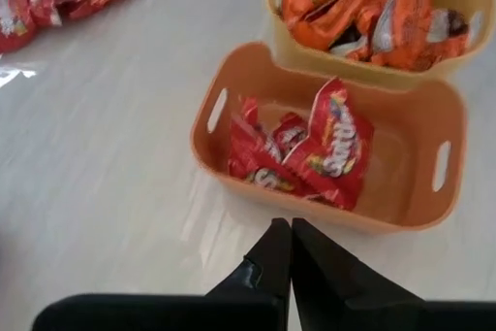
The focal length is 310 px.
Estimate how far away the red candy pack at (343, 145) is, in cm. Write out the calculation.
True size: about 4.5 cm
Edges: (308, 127), (368, 158)
Size in the image = sqrt((368 - 308)^2 + (158 - 127)^2) = 68 px
Depth = focal length * true size / size in the image = 310 * 4.5 / 68 = 20.5 cm
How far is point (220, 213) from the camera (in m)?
0.236
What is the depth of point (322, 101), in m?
0.205
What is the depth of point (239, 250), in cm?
22.4
